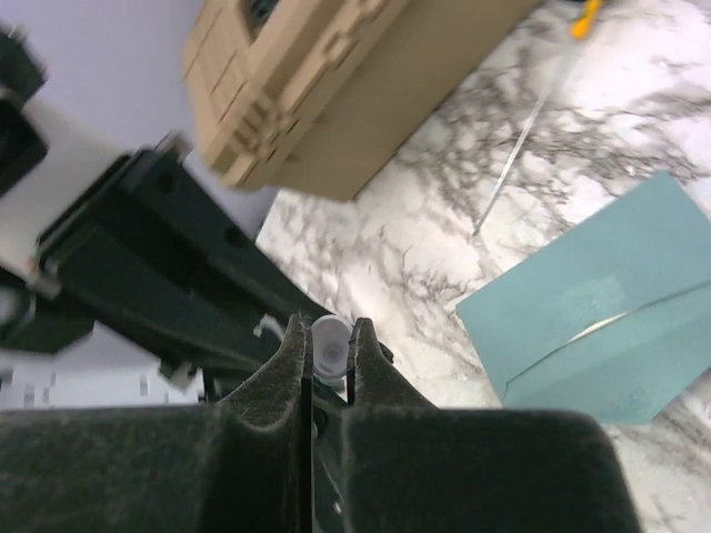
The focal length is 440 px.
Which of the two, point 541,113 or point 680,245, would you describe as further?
point 541,113

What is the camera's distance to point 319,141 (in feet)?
1.565

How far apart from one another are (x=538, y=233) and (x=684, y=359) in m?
0.155

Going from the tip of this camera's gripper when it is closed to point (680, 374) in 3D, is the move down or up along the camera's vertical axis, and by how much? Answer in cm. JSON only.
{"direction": "down", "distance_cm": 5.9}

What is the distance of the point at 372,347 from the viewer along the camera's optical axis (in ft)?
0.369

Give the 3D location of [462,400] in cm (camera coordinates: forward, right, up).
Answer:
(44.7, 10.7, -13.4)

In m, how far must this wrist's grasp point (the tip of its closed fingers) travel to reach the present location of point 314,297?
0.491

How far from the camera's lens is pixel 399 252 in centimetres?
53.3

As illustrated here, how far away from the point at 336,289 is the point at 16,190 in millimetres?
469

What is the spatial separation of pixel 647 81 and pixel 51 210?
1.427 ft

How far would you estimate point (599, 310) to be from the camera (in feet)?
1.204

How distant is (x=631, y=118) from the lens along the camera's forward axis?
36.9 cm

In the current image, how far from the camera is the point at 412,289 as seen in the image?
51.1 cm

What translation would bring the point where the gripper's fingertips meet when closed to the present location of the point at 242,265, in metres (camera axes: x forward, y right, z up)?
(0.024, -0.040, 0.021)

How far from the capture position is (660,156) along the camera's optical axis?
0.350m

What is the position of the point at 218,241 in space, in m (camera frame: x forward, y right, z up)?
(0.170, -0.055, 0.011)

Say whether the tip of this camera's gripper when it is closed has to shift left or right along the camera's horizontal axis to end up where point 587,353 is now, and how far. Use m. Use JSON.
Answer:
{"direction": "right", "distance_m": 0.201}

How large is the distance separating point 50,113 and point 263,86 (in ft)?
0.902

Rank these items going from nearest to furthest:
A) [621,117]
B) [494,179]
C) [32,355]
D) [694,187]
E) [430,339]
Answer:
[32,355] → [694,187] → [621,117] → [494,179] → [430,339]

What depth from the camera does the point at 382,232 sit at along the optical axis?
0.557 meters

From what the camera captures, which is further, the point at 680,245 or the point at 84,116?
the point at 84,116

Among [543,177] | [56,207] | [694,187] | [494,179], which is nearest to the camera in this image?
[56,207]

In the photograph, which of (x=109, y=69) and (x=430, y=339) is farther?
(x=109, y=69)

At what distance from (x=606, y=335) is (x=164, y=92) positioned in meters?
0.623

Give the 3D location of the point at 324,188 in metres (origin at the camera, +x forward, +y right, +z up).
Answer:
(0.552, -0.043, 0.103)

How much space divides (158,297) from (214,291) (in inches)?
1.25

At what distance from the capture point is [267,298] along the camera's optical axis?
0.175m
